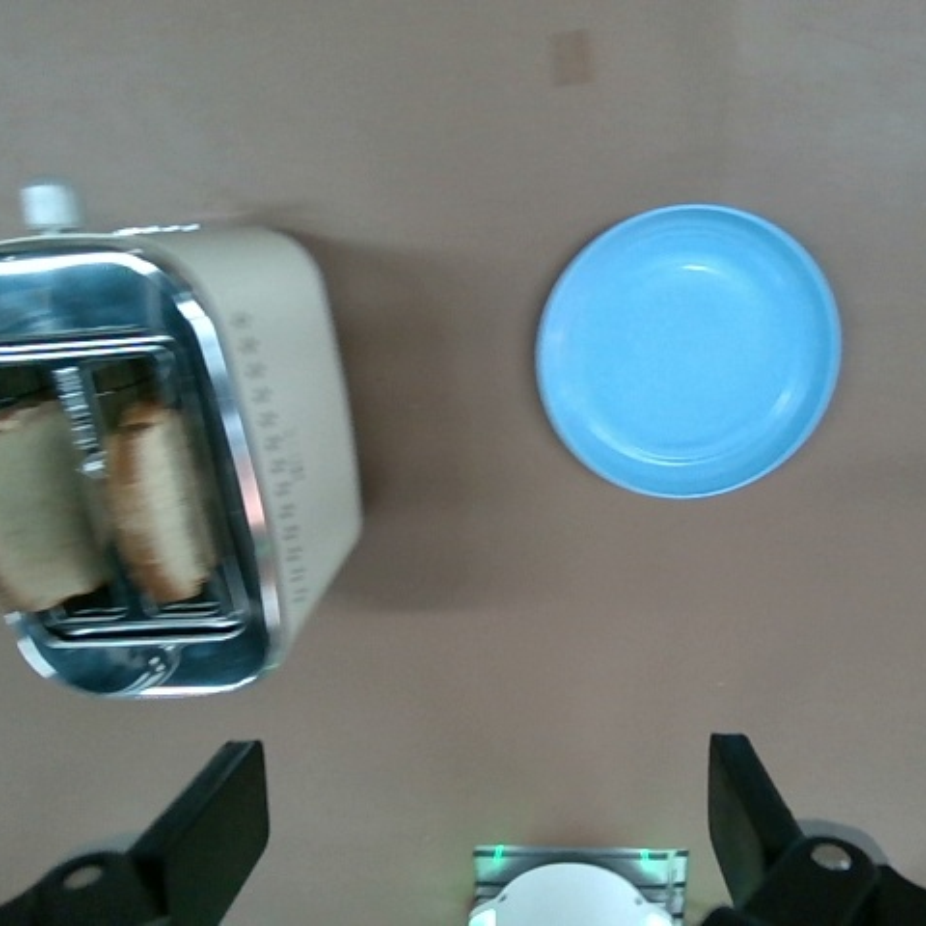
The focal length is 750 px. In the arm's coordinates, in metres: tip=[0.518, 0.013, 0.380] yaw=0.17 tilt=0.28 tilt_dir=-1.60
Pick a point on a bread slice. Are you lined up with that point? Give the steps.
Bread slice: at (4, 506)
Spot straight below the gripper: (554, 371)
Error right in the picture: about -0.254 m
Error up in the picture: about -0.017 m
Picture right, in the arm's axes = (cos(yaw), sin(yaw)) = (cos(0.17), sin(0.17)) = (0.986, 0.169)
Picture up, in the arm's axes = (-sin(yaw), cos(yaw)) = (-0.169, 0.986)
Move = error right * picture right + error up * picture up = -0.254 * (0.986, 0.169) + (-0.017) * (-0.169, 0.986) = (-0.248, -0.060) m
Target = tip + move = (0.518, 0.013) + (-0.248, -0.060) = (0.270, -0.047) m
Distance to move = sqrt((-0.248)^2 + (-0.060)^2) = 0.255 m
Lined up (within 0.02 m)? 0.255 >= 0.02, so no
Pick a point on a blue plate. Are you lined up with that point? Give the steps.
Blue plate: at (691, 342)
Spot straight below the gripper: (554, 371)
Error right in the picture: about 0.094 m
Error up in the picture: about 0.016 m
Picture right, in the arm's axes = (cos(yaw), sin(yaw)) = (cos(0.17), sin(0.17)) = (0.986, 0.169)
Picture up, in the arm's axes = (-sin(yaw), cos(yaw)) = (-0.169, 0.986)
Move = error right * picture right + error up * picture up = 0.094 * (0.986, 0.169) + 0.016 * (-0.169, 0.986) = (0.090, 0.032) m
Target = tip + move = (0.518, 0.013) + (0.090, 0.032) = (0.608, 0.045) m
Distance to move = sqrt(0.090^2 + 0.032^2) = 0.096 m
Lined up (within 0.02 m)? 0.096 >= 0.02, so no
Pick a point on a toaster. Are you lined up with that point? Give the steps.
Toaster: at (207, 319)
Spot straight below the gripper: (554, 371)
Error right in the picture: about -0.155 m
Error up in the picture: about 0.063 m
Picture right, in the arm's axes = (cos(yaw), sin(yaw)) = (cos(0.17), sin(0.17)) = (0.986, 0.169)
Picture up, in the arm's axes = (-sin(yaw), cos(yaw)) = (-0.169, 0.986)
Move = error right * picture right + error up * picture up = -0.155 * (0.986, 0.169) + 0.063 * (-0.169, 0.986) = (-0.163, 0.036) m
Target = tip + move = (0.518, 0.013) + (-0.163, 0.036) = (0.355, 0.049) m
Distance to move = sqrt((-0.163)^2 + 0.036^2) = 0.167 m
Lined up (within 0.02 m)? 0.167 >= 0.02, so no
